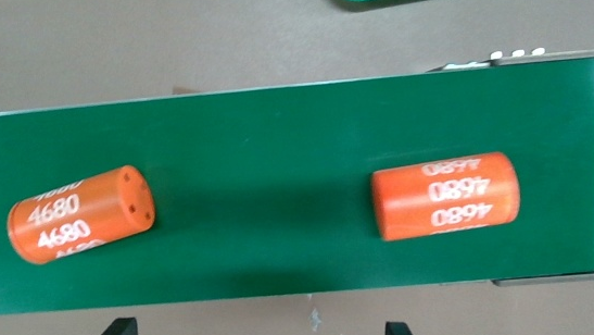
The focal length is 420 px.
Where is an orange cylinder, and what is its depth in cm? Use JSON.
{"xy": [80, 215], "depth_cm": 26.6}
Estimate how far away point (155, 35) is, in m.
0.35
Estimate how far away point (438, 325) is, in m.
0.38
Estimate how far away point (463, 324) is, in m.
0.38
